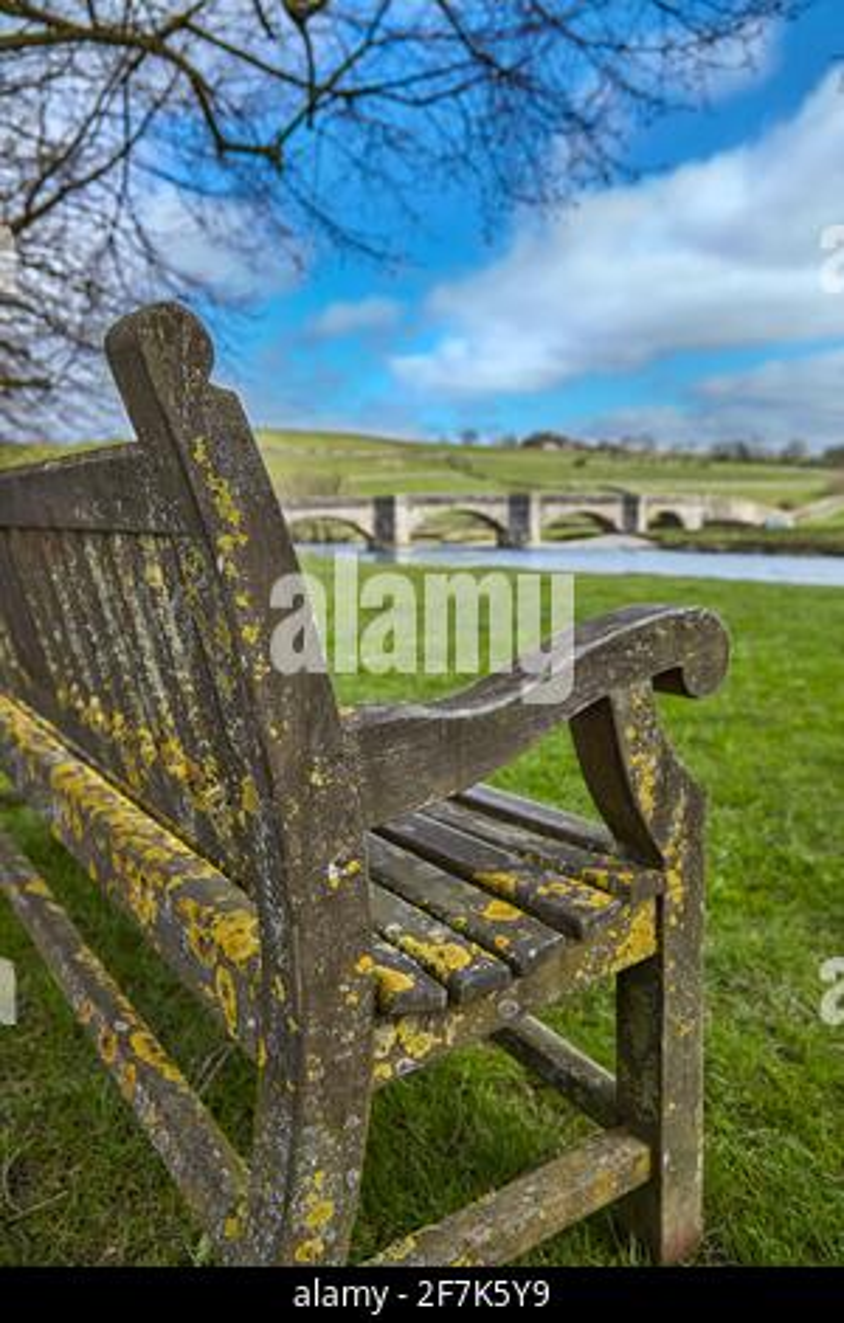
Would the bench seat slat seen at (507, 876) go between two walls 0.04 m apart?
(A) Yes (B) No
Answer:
(B) No
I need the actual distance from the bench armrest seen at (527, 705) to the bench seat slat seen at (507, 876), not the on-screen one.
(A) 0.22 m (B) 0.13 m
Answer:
(A) 0.22 m
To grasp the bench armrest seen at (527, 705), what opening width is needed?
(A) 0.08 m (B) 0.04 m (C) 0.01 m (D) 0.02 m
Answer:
(A) 0.08 m
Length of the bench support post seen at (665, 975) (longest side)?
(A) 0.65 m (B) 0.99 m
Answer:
(A) 0.65 m
